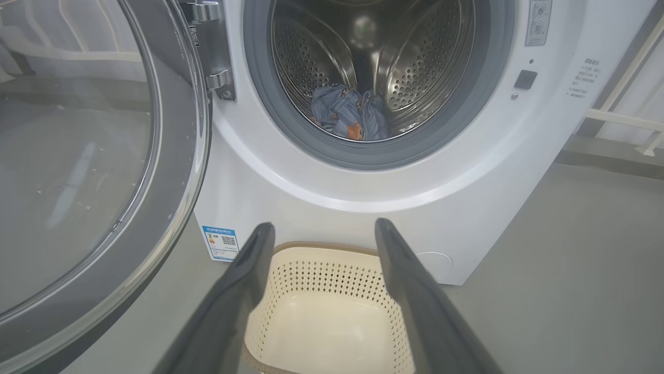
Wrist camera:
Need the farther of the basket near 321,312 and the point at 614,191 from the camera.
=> The point at 614,191.
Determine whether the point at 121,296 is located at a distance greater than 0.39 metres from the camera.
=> No.
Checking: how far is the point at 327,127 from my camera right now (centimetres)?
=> 49.2 centimetres.
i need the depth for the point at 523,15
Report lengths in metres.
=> 0.267 metres.
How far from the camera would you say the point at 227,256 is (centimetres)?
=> 53.2 centimetres.
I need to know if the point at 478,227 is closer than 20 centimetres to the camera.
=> No.
